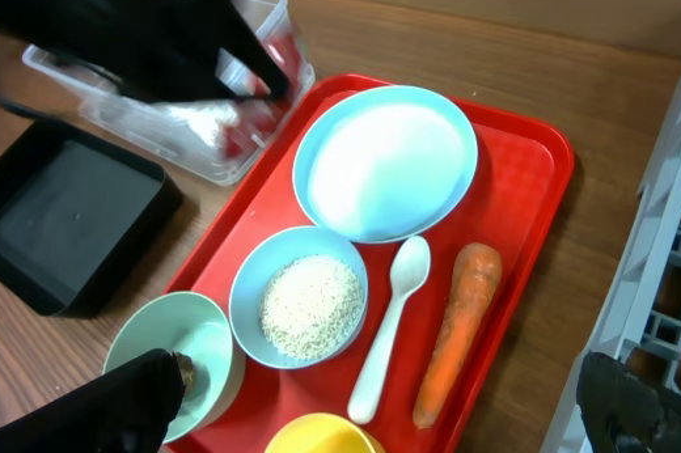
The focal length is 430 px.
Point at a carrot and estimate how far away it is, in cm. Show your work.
Pixel: (476, 278)
Endpoints: (435, 419), (484, 245)
Apparent size = √((484 - 435)² + (419 - 245)²) = 181 px
Real size ≈ 13.5 cm
Depth = focal length × real size / apparent size = 430 × 13.5 / 181 = 32.1 cm
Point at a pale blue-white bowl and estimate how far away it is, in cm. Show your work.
Pixel: (297, 242)
Endpoints: (298, 227), (298, 367)
Apparent size = 367 - 227 = 140 px
Real size ≈ 11.7 cm
Depth = focal length × real size / apparent size = 430 × 11.7 / 140 = 35.9 cm
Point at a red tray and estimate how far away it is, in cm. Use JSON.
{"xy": [502, 217], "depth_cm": 38.2}
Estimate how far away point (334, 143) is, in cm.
46.2
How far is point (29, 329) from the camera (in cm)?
44.9
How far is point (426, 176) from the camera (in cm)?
41.6
